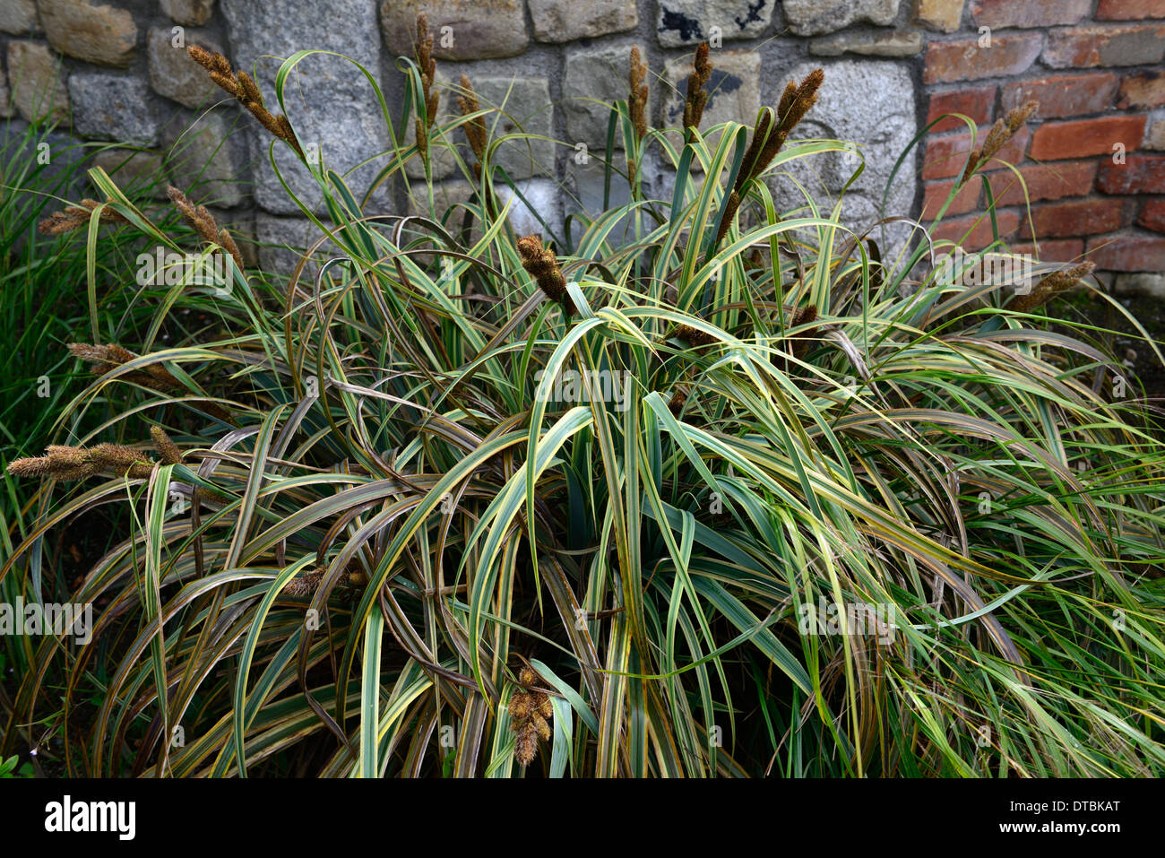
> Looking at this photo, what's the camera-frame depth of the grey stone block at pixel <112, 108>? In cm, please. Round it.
I'd say 193 cm.
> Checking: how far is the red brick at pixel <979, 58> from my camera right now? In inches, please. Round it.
77 in, roughly.
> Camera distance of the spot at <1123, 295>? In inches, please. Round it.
Approximately 86 in.
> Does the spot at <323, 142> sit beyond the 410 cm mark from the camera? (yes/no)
No
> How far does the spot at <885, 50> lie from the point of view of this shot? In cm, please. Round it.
It's 191 cm away.
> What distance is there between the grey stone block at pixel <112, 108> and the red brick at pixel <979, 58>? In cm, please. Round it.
Looks like 158 cm.
